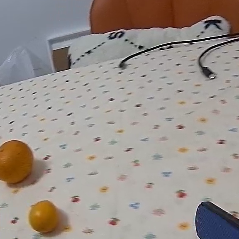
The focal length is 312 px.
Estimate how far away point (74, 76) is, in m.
0.514
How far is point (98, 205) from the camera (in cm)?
24.9
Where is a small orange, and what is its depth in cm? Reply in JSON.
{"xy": [43, 216], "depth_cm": 22.9}
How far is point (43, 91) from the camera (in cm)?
49.6
